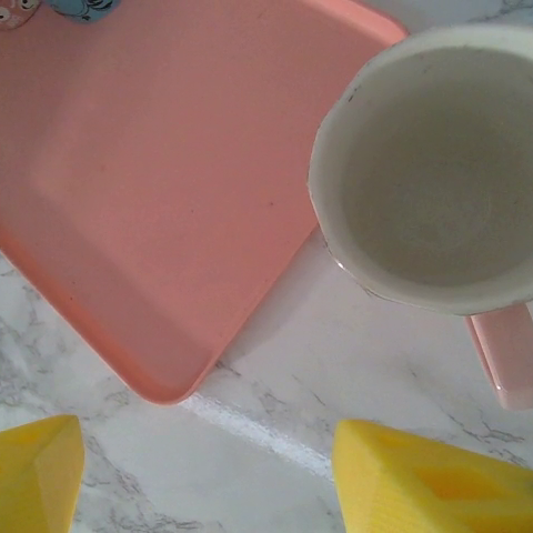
Should the end effector go left or right so it's aligned with the pink handle? Answer in a sentence.

Aligning the TCP with the pink handle requires a shift to the right.

Compute the lateral displacement of the tray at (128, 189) from the center of the fingertips. No need to be exact. Answer in a sentence.

The TCP must translate sideways to align with the tray, by 6 cm left.

If we only count the gripper's forward direction, how far is the pink handle from the fingertips? No need to be exact. Answer in a sentence.

Ignoring sideways offset, the pink handle is ahead of the fingertips along the approach axis by 4 cm.

Along the gripper's forward direction, how far do the fingertips have left to the tray? No need to be exact. Answer in a sentence.

Depth-wise, along the approach, the tray lies in front of the fingers by 23 cm.

